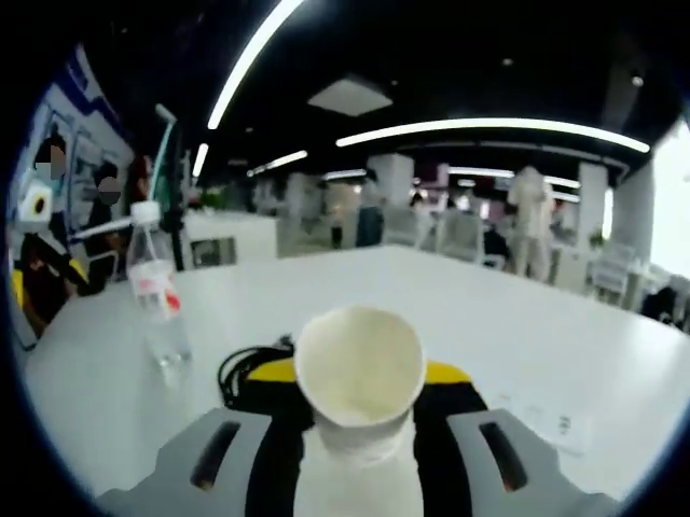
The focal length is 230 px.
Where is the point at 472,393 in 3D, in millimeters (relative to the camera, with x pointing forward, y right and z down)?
(73, 47, 54)

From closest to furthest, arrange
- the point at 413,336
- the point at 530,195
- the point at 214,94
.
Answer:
the point at 413,336 < the point at 530,195 < the point at 214,94

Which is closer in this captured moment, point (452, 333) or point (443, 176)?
point (452, 333)

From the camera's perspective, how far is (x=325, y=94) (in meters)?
2.560

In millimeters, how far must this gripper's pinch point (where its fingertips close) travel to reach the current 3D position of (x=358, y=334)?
30

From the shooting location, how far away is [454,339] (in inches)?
11.35

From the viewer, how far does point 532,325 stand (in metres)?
0.309

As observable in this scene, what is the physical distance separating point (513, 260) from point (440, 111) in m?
2.765

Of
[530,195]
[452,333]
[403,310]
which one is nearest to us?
[452,333]

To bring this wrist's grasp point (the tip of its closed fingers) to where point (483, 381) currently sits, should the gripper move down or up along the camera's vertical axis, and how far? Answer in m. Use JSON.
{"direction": "down", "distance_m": 0.078}

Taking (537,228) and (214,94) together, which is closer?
(537,228)

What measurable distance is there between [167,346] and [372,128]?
4.882 metres

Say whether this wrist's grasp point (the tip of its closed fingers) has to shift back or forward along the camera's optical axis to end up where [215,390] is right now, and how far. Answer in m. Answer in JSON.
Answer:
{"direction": "forward", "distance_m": 0.037}

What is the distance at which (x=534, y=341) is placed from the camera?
26.2 cm

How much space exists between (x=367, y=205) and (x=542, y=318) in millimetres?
3332

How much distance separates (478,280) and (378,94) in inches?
120.79

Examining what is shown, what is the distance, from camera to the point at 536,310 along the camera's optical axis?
0.367m

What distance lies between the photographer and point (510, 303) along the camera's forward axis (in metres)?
0.409

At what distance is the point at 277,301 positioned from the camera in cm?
37.9

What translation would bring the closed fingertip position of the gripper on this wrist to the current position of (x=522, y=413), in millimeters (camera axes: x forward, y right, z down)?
(15, 152, 95)

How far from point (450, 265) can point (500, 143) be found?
489.2 cm

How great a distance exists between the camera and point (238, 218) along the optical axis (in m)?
2.027

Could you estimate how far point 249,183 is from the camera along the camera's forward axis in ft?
14.887

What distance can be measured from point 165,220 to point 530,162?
5.680m

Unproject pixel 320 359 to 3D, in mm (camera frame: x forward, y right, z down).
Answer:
(100, -17, 46)

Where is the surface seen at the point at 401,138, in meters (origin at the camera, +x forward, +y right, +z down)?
(4.796, 1.062, -2.915)

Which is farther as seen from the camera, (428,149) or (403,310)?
(428,149)
